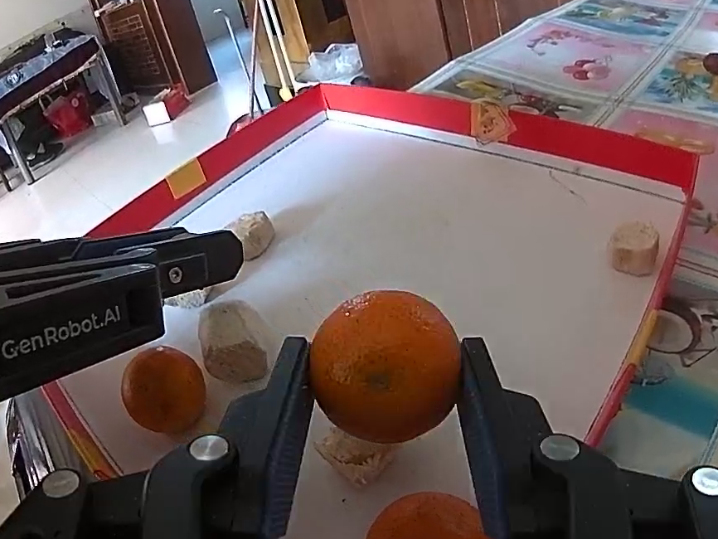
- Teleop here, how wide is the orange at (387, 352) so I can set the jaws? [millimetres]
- Probably around 33 mm.
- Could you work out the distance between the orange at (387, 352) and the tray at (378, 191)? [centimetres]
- roughly 18.3 cm
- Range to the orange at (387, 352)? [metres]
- That's 0.104 m.
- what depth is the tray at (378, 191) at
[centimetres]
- I'd say 28.2 cm.
